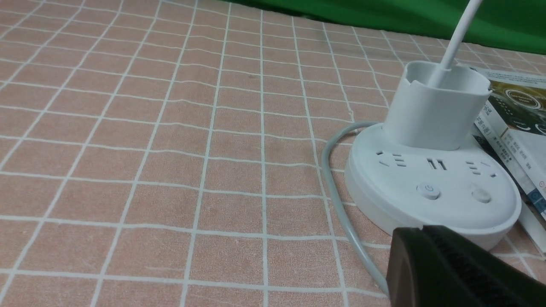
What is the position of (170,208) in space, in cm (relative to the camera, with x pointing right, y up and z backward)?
(-7.7, -3.7, -28.6)

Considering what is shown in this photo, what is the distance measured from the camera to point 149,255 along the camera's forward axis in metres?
0.25

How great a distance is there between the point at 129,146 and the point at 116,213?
0.08 m

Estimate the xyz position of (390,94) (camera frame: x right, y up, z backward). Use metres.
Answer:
(0.142, 0.079, -0.473)

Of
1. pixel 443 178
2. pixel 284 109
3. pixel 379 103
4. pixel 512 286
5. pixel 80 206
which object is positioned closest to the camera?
pixel 512 286

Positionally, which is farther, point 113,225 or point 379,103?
point 379,103

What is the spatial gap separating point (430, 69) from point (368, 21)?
34.5 centimetres

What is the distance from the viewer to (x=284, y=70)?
0.49m

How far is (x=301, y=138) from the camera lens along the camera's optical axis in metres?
0.38

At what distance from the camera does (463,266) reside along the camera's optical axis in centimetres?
9.5

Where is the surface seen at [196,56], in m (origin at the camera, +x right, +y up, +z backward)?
(-0.098, 0.129, -0.485)

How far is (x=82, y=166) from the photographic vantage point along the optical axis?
309 millimetres

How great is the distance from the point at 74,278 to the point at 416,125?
0.27 meters

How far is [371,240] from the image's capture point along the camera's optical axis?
287mm

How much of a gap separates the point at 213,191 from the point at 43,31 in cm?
35.5

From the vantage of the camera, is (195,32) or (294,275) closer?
(294,275)

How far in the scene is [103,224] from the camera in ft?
0.88

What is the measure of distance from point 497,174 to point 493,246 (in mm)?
63

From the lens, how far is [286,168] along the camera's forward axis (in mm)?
337

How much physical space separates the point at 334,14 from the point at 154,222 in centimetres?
48.8

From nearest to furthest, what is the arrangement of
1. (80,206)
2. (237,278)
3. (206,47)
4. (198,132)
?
(237,278) < (80,206) < (198,132) < (206,47)

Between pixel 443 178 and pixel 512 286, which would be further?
pixel 443 178

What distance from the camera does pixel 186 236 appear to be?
0.880 ft
